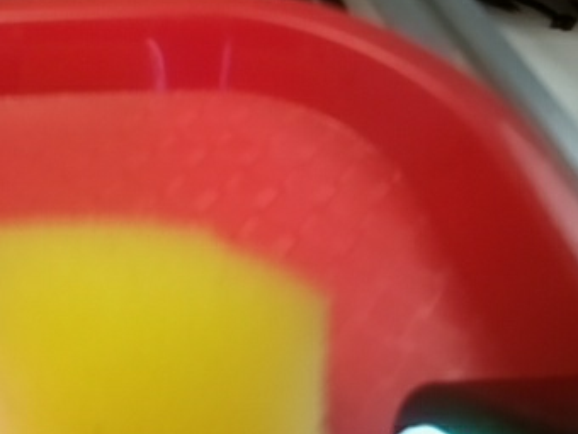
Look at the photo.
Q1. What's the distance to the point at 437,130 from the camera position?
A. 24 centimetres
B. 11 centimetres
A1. B

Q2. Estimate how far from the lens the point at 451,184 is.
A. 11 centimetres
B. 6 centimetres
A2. A

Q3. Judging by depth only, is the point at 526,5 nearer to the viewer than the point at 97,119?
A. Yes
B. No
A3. B

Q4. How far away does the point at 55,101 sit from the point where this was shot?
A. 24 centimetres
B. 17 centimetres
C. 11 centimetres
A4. C

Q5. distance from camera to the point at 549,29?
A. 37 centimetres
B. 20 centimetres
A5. B

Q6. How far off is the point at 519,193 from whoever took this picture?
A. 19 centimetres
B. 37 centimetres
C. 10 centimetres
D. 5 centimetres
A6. C

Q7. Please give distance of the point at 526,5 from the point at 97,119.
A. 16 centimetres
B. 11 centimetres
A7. A

